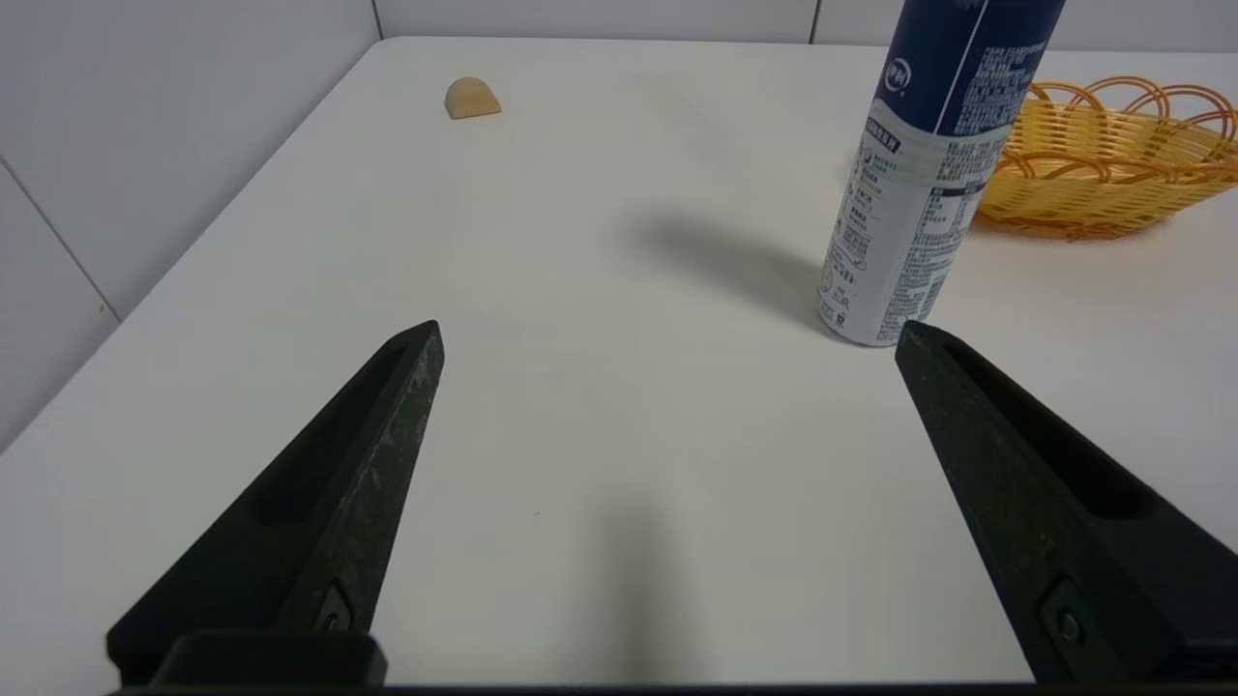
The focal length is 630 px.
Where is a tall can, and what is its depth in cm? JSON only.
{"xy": [969, 42], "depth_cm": 19.2}
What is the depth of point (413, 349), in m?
0.112
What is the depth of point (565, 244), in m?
0.336
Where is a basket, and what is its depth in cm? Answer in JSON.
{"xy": [1103, 170], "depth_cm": 29.6}
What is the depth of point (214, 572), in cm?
6.7
